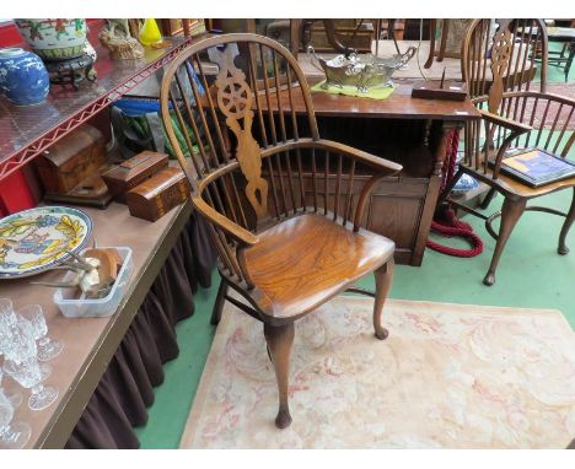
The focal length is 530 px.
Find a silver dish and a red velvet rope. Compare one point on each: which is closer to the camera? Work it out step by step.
Silver dish: at (359, 69), depth ≈ 178.1 cm
Red velvet rope: at (450, 216), depth ≈ 216.7 cm
Depths: 178.1 < 216.7
Answer: silver dish
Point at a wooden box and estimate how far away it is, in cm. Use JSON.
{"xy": [73, 160], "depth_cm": 158.4}
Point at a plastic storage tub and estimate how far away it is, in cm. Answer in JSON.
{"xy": [97, 303], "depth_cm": 121.3}
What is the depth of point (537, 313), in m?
1.76
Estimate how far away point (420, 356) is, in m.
1.64
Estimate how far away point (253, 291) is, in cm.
133.0
